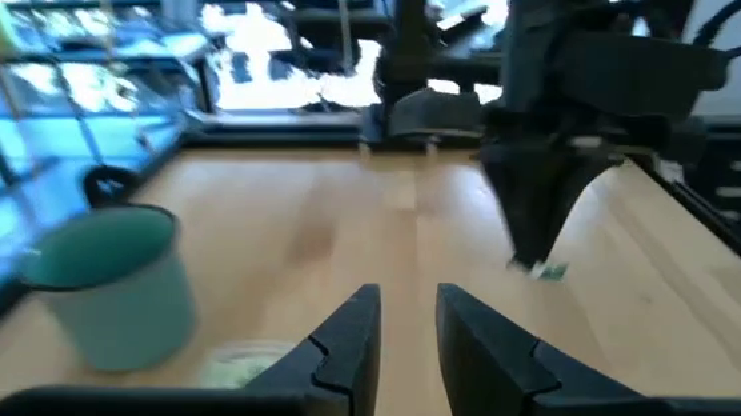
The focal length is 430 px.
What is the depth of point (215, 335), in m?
0.37
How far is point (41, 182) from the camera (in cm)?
266.5
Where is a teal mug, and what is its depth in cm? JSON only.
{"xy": [125, 276], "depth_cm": 29.2}
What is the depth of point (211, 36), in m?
2.12
